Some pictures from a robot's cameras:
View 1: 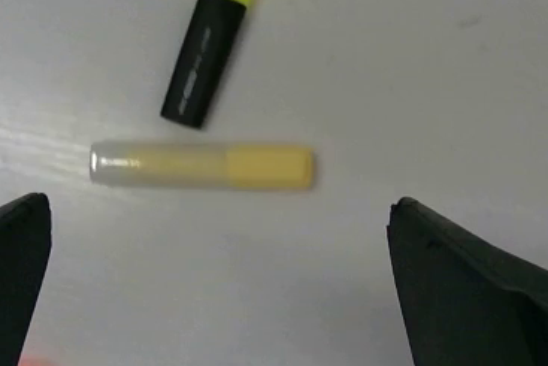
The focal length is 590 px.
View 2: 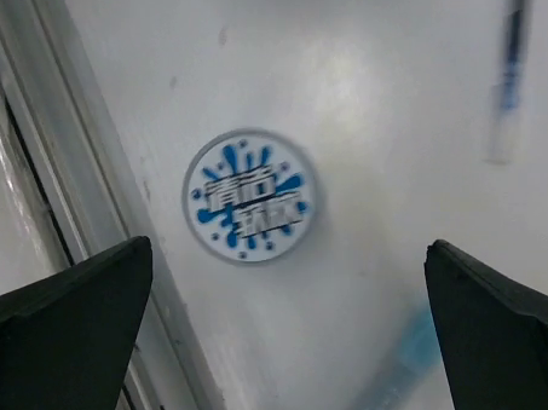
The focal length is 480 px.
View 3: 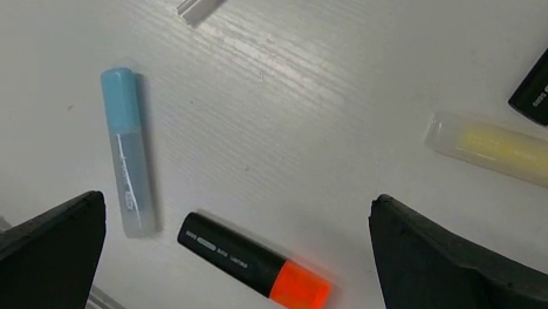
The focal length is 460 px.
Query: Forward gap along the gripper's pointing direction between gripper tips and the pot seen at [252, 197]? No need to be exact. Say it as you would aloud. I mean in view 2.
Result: Six centimetres
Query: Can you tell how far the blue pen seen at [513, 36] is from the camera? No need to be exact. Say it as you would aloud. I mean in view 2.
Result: Twenty-seven centimetres
